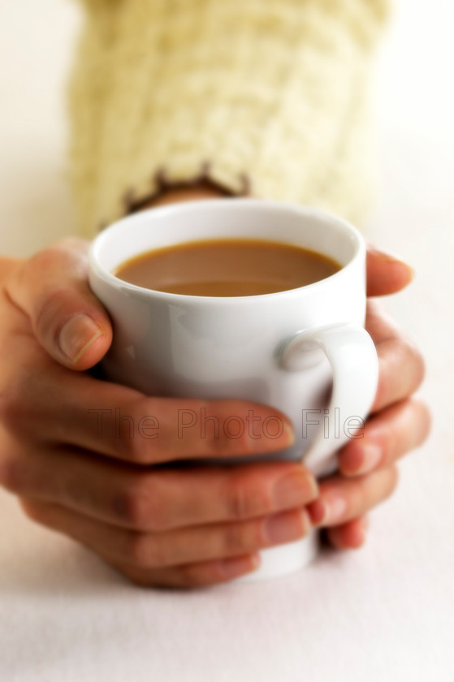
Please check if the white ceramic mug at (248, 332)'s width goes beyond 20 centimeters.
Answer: No.
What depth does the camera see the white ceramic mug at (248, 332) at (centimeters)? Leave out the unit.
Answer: 35.4
